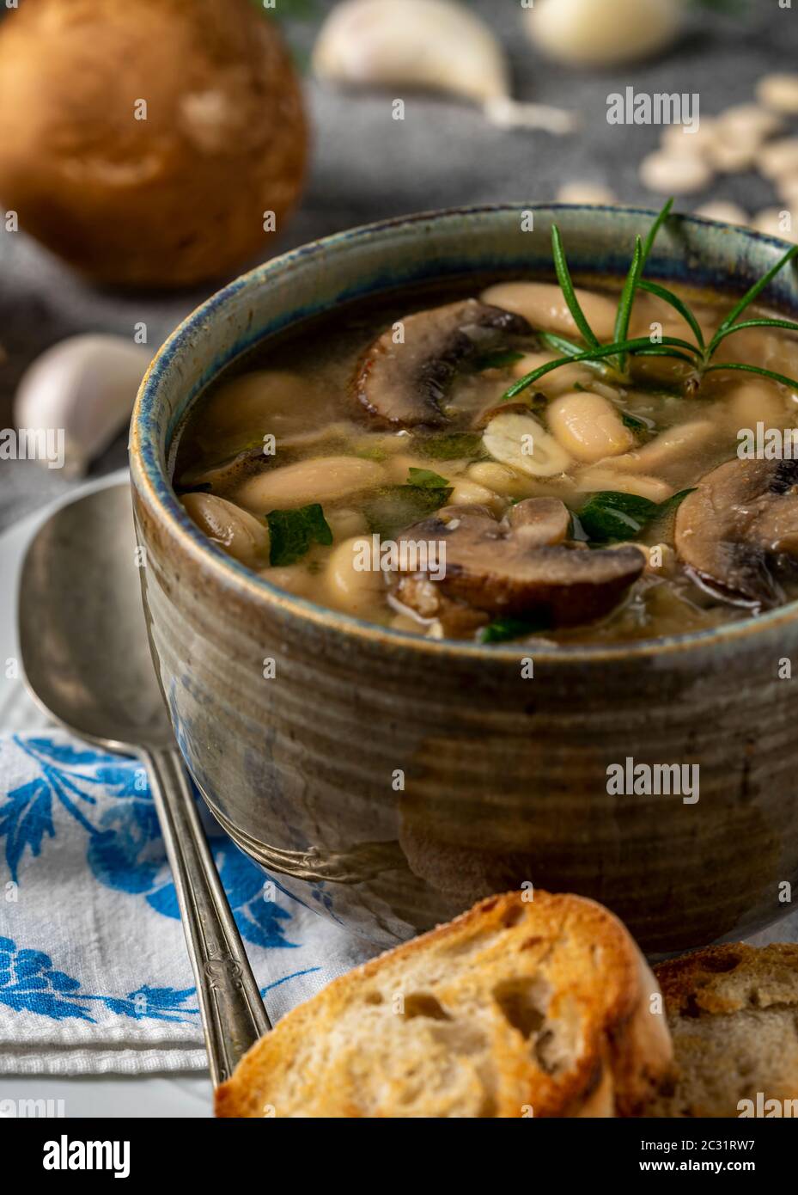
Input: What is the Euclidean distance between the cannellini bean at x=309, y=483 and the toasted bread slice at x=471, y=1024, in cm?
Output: Straight line: 9.7 centimetres.
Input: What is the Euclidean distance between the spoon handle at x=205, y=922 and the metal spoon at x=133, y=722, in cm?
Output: Straight line: 6.9 centimetres.
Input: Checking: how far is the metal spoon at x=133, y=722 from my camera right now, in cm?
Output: It's about 42.9 centimetres away.
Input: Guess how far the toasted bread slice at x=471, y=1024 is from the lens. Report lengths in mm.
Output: Its depth is about 322 millimetres.
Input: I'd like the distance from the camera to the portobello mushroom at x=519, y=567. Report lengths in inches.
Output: Somewhere near 13.1 inches.
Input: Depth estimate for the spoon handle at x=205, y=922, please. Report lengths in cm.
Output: Approximately 36.9 centimetres.
